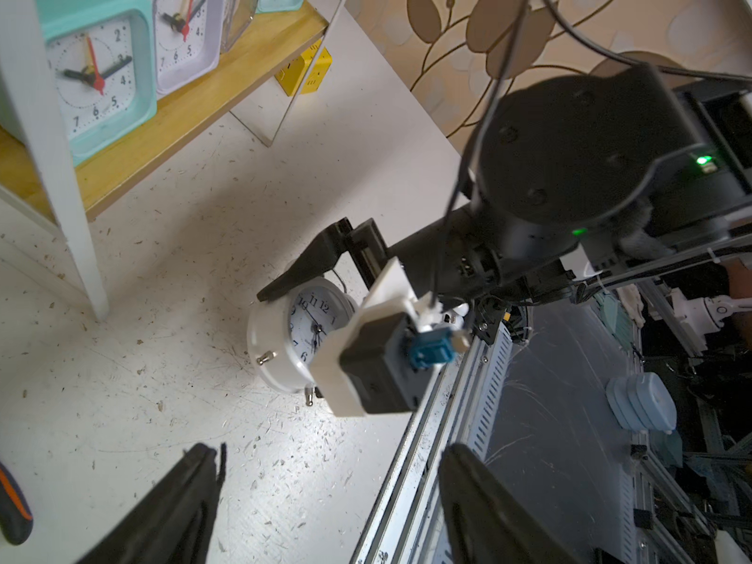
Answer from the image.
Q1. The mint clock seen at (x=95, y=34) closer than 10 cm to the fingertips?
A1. no

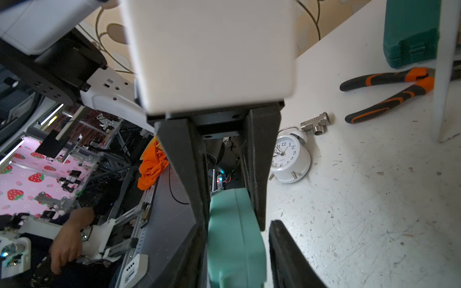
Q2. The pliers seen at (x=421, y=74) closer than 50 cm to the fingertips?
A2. yes

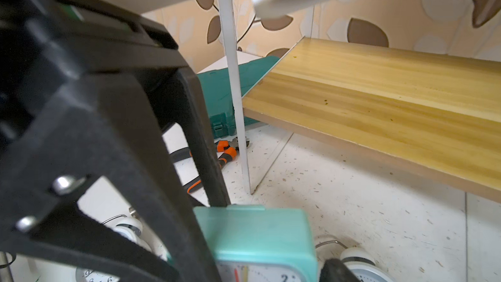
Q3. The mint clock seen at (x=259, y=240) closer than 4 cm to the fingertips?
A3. yes

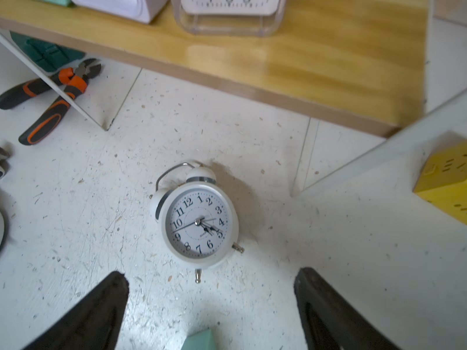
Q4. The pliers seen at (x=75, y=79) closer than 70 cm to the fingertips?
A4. yes

